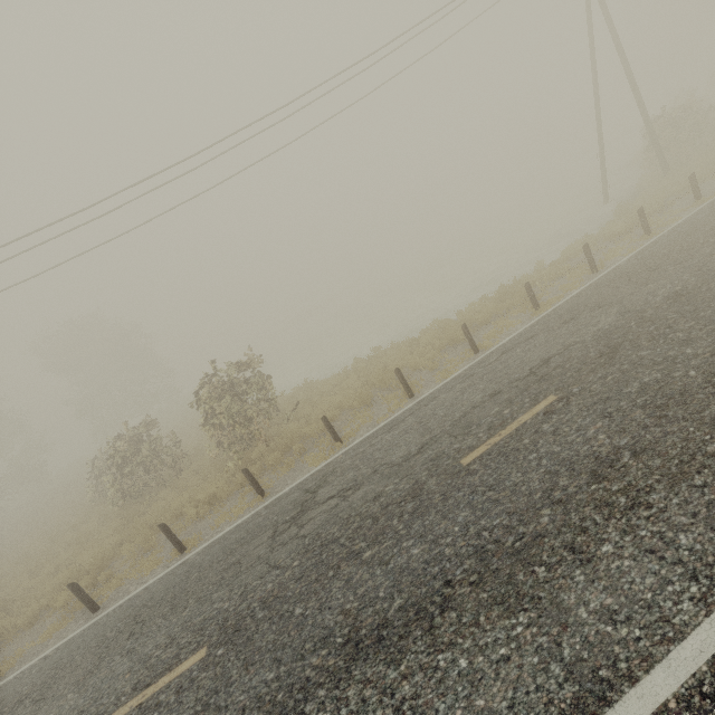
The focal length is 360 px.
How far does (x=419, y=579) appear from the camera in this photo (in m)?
4.85

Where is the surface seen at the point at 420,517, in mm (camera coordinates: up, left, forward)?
(-2614, -1029, 5828)

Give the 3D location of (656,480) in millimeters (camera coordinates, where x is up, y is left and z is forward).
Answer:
(-1515, -3667, 4387)

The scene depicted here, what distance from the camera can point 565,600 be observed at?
3775 mm

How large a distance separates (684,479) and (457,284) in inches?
839

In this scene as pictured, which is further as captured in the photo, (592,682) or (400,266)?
(400,266)

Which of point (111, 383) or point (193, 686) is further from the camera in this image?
point (111, 383)

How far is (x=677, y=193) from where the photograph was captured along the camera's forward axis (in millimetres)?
14961

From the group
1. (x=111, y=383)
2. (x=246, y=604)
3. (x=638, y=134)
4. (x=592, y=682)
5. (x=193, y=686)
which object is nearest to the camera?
(x=592, y=682)

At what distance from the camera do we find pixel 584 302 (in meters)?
9.92

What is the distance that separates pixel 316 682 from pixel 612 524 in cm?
402

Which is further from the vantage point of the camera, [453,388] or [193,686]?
[453,388]

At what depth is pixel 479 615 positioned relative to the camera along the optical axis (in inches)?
160

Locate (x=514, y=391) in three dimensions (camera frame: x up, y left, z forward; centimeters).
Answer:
(-73, -338, 769)

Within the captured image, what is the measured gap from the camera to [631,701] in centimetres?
294

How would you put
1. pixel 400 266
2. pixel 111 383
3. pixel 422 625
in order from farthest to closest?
pixel 400 266, pixel 111 383, pixel 422 625

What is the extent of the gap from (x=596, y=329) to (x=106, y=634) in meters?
12.8

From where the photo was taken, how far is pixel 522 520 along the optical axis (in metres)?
4.84
